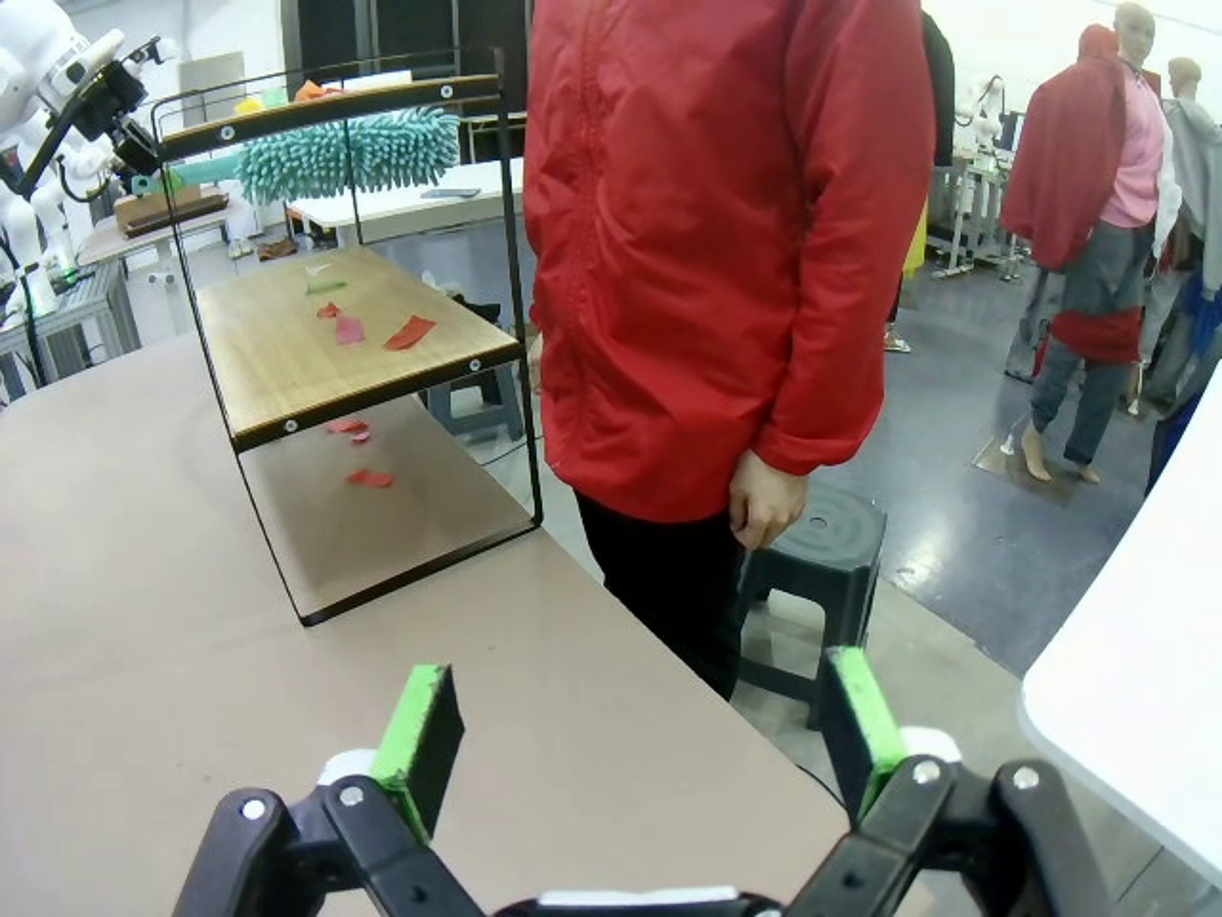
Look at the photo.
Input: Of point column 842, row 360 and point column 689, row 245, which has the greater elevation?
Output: point column 689, row 245
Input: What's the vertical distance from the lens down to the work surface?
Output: about 349 millimeters
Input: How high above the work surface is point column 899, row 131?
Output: about 313 millimeters
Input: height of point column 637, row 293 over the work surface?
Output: about 159 millimeters
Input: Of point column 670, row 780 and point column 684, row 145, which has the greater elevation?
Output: point column 684, row 145
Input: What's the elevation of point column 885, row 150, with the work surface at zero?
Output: about 297 millimeters
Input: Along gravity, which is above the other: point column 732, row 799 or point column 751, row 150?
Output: point column 751, row 150
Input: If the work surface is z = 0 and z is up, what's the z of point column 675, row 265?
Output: about 186 millimeters
